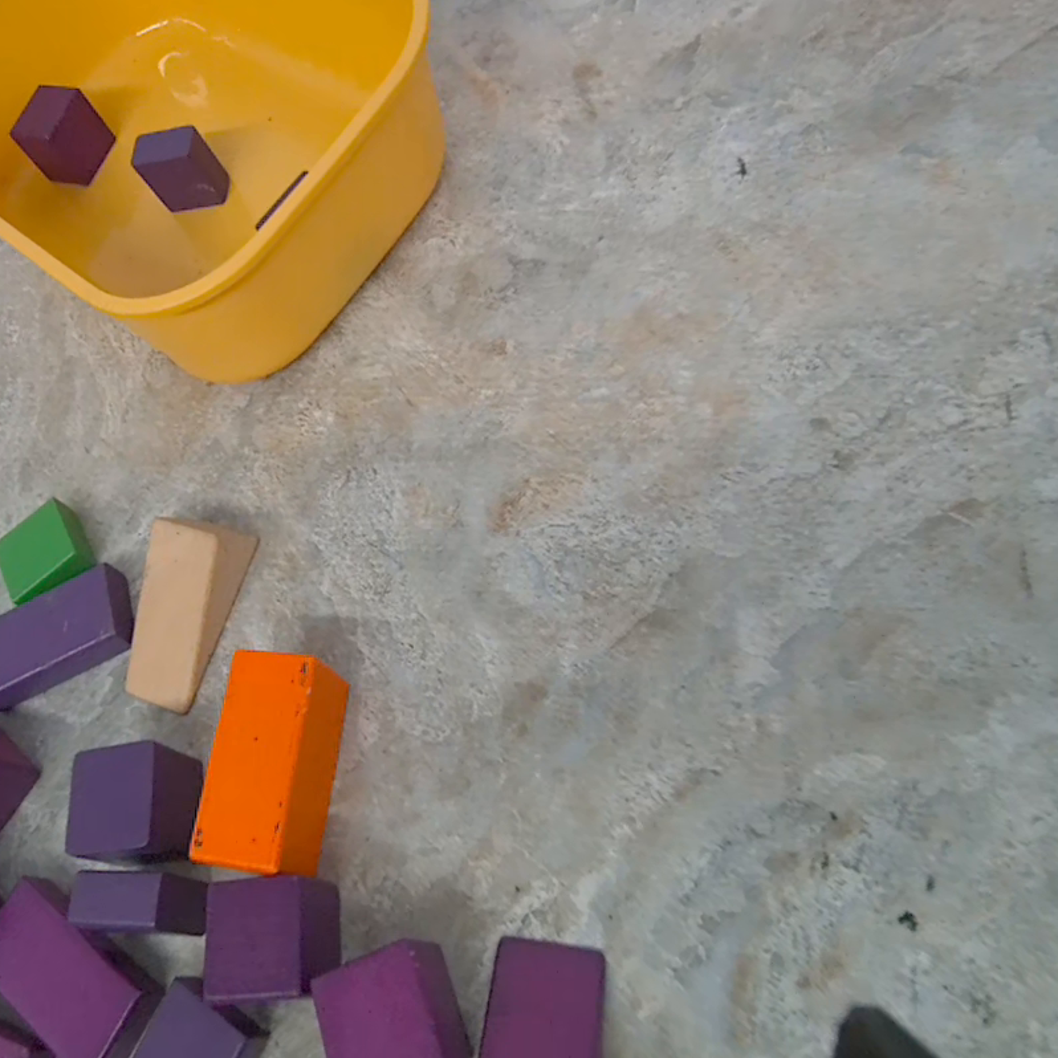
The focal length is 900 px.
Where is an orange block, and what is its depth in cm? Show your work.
Pixel: (269, 781)
Edges: (211, 752), (334, 774)
Apparent span = √((334 - 211)² + (774 - 752)²) = 125 px
Actual span ≈ 3.9 cm
Depth = focal length · actual span / apparent span = 900 · 3.9 / 125 = 28.1 cm
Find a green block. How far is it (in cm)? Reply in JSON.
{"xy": [39, 554], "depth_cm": 36.0}
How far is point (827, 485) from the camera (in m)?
0.287
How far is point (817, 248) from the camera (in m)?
0.320
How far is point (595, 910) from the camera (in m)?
0.262
